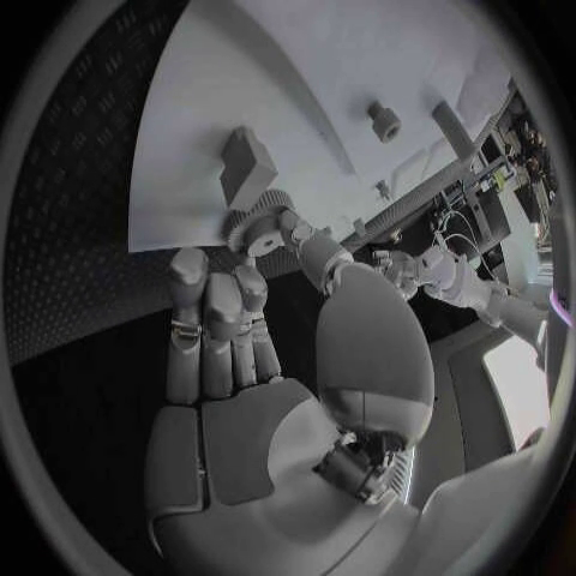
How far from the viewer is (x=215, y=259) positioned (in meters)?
0.164

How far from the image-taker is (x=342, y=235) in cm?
33.7

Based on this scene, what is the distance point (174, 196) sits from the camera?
73 millimetres

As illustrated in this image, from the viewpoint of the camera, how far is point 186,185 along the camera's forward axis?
0.072 meters

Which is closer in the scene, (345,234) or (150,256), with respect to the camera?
(150,256)

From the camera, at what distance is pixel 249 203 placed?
0.069m

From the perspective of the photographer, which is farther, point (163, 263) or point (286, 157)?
point (163, 263)

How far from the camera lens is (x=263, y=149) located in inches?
2.47

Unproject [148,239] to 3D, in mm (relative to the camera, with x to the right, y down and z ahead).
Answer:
(-89, -25, 83)

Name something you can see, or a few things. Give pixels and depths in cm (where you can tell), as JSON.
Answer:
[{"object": "grey block", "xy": [245, 165], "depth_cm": 5.7}, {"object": "board", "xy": [239, 85]}]

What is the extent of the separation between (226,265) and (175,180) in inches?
4.98

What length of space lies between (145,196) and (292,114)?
8.3cm

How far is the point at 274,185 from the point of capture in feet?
0.348

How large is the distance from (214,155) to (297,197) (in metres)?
0.081

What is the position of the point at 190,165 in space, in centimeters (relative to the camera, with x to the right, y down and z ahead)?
(-4.6, -4.8, 6.4)

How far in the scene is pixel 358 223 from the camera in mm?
277

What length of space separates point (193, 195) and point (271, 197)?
0.168 feet

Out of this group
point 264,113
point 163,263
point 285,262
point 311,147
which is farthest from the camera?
point 285,262
